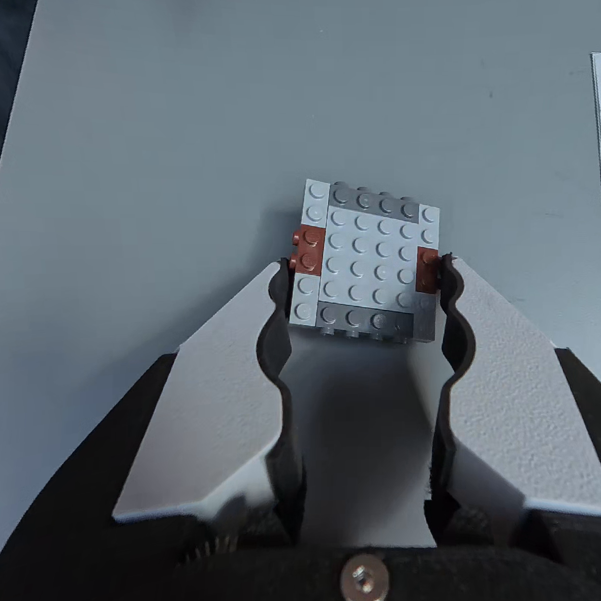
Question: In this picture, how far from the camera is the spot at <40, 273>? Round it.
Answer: 18 cm

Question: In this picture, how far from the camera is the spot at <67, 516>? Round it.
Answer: 7 cm

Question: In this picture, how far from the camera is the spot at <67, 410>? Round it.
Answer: 17 cm

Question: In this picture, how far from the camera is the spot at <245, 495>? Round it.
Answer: 7 cm

